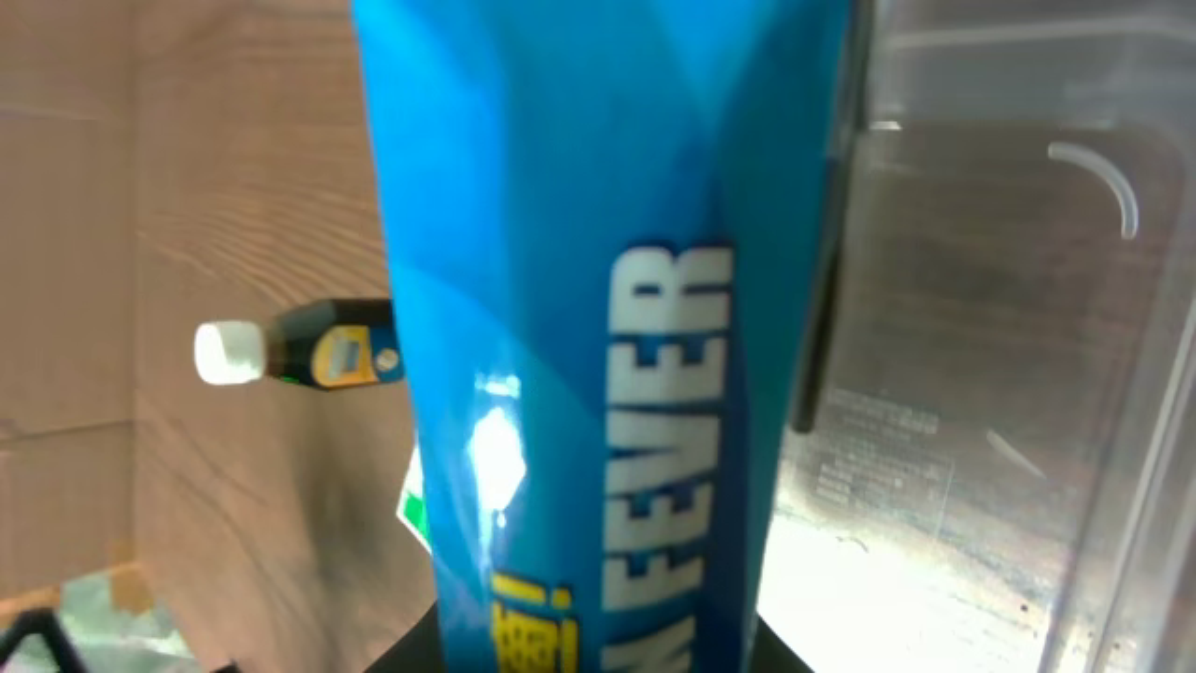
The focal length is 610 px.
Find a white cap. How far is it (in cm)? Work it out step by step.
Location: (230, 343)
Opposite edges: (230, 322), (230, 384)
Size in pixels = 384 − 322 = 62 px
Actual size ≈ 3.0 cm
Distance from the camera = focal length × actual size ÷ size in pixels = 610 × 3.0 ÷ 62 = 29.5 cm
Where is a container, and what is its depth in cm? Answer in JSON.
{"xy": [985, 513], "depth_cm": 18.2}
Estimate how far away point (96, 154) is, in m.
0.725
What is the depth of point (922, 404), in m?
0.192
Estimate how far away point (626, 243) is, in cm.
4.5
